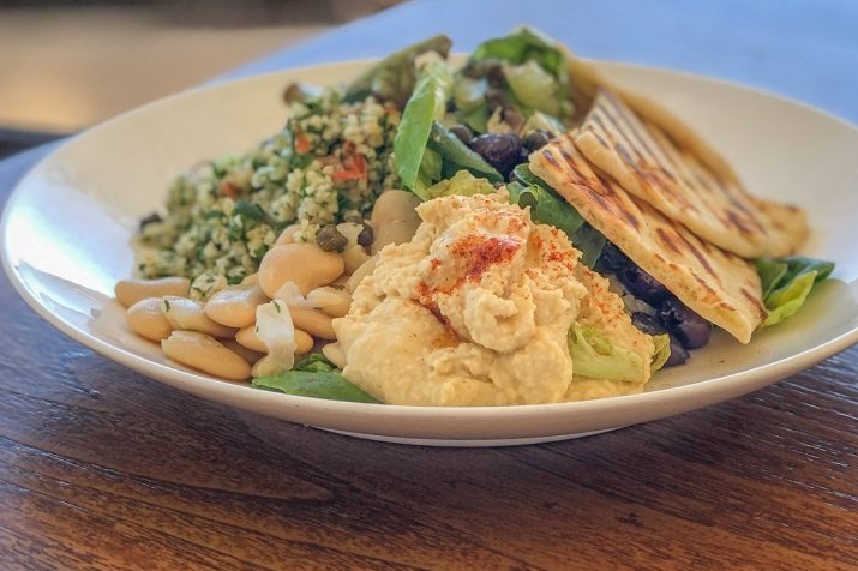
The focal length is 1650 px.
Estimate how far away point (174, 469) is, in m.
0.453
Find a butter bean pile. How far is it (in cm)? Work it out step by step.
Pixel: (275, 286)
Edges: (148, 338), (417, 228)
Size in pixels = √((417 − 148)² + (338 − 228)²) = 291 px
True size ≈ 8.5 cm
Depth = focal length × true size / size in pixels = 1650 × 8.5 / 291 = 48.2 cm
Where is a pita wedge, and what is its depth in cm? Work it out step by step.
Pixel: (685, 182)
Edges: (585, 120), (793, 250)
Size in pixels = √((793 − 585)² + (250 − 120)²) = 245 px
True size ≈ 8.1 cm
Depth = focal length × true size / size in pixels = 1650 × 8.1 / 245 = 54.6 cm
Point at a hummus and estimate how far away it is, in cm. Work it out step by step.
Pixel: (479, 312)
Edges: (335, 322), (621, 302)
Size in pixels = √((621 − 335)² + (322 − 302)²) = 287 px
True size ≈ 7.7 cm
Depth = focal length × true size / size in pixels = 1650 × 7.7 / 287 = 44.3 cm
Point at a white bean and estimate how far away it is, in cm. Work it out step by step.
Pixel: (205, 355)
Edges: (165, 340), (250, 372)
Size in pixels = √((250 − 165)² + (372 − 340)²) = 91 px
True size ≈ 2.6 cm
Depth = focal length × true size / size in pixels = 1650 × 2.6 / 91 = 47.1 cm
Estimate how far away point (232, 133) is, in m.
0.634
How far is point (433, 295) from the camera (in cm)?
44.5
